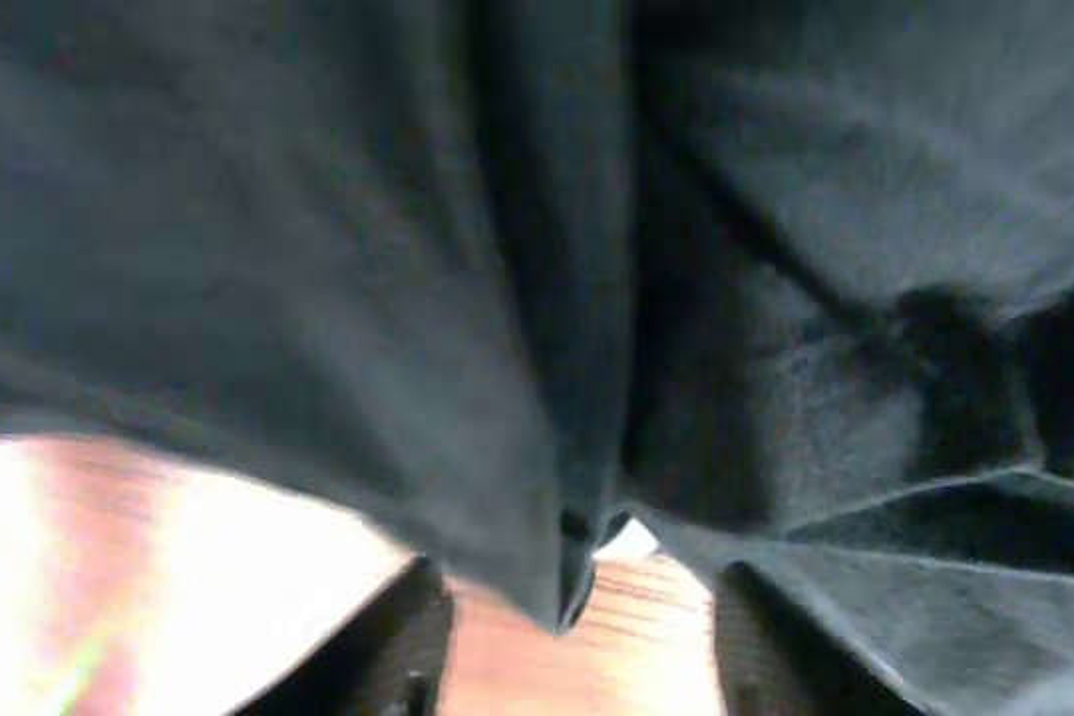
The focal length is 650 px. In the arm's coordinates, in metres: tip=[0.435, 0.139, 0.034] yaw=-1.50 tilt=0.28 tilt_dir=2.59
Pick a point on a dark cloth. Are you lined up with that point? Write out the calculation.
Dark cloth: pixel (931, 418)
Spot straight below the gripper: (610, 427)
Error right in the picture ≈ 0.046 m
Error up in the picture ≈ 0.025 m
Picture right, in the arm's axes = (cos(yaw), sin(yaw)) = (cos(-1.50), sin(-1.50)) = (0.071, -0.997)
Picture up, in the arm's axes = (-sin(yaw), cos(yaw)) = (0.997, 0.071)
Move = error right × picture right + error up × picture up = 0.046 × (0.071, -0.997) + 0.025 × (0.997, 0.071) = (0.028, -0.044) m
New position = tip + move = (0.435, 0.139) + (0.028, -0.044) = (0.463, 0.095) m
Distance to move = √(0.028² + (-0.044)²) = 0.052 m
Lined up (within 0.02 m)? 0.052 ≥ 0.02, so no
